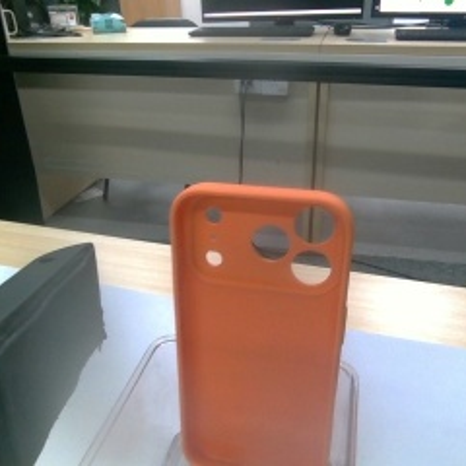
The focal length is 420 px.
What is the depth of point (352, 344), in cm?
30.3
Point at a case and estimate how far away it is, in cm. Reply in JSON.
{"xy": [261, 329], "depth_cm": 19.1}
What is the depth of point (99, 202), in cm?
201.5
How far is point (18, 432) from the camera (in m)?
0.064
